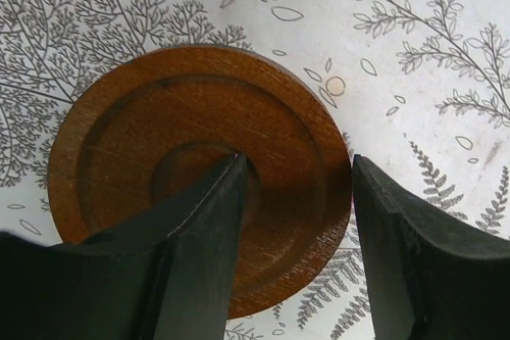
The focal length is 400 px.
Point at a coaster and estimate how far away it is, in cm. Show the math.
Position in the image: (141, 136)
Opposite edges: (72, 107), (343, 233)
Size in pixels = √((343 − 72)² + (233 − 107)²) = 299 px
True size ≈ 10.6 cm
Depth = focal length × true size ÷ size in pixels = 400 × 10.6 ÷ 299 = 14.2 cm
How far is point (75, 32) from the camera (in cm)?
13.7
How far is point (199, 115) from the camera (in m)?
0.140
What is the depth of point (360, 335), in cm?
18.2
